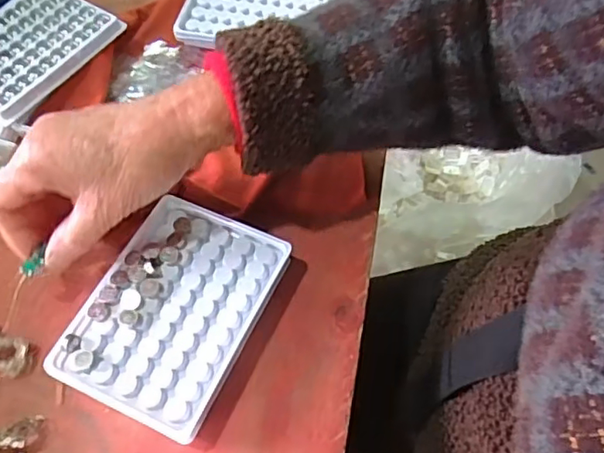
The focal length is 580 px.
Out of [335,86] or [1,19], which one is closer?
[335,86]

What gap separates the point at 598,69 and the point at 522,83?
51 mm

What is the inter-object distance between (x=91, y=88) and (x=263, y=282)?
8.42 inches

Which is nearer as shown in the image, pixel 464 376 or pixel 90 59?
pixel 464 376

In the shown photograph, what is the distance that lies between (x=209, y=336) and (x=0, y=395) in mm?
127

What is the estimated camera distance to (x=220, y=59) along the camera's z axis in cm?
31.6

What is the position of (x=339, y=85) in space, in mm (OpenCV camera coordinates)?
(21, -80, 327)

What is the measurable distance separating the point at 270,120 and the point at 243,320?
11.8 centimetres

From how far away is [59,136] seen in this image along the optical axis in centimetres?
31.3

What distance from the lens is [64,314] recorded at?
0.365 meters

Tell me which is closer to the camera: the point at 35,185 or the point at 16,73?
the point at 35,185

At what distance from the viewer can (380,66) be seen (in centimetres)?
32.2

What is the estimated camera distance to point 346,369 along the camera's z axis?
0.348 m

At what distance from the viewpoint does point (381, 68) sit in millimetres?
322

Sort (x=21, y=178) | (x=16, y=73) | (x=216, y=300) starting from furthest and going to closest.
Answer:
(x=16, y=73), (x=216, y=300), (x=21, y=178)

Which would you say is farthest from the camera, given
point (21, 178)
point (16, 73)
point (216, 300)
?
point (16, 73)

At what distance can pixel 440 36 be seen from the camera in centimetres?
32.7

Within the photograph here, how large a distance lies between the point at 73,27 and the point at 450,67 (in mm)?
299

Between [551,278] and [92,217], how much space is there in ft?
0.792

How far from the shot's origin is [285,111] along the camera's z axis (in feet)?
1.035

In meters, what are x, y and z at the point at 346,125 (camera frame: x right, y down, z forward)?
(0.026, -0.059, 0.339)

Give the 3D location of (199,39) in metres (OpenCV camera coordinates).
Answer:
(-0.084, -0.154, 0.475)

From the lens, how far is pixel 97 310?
341 mm
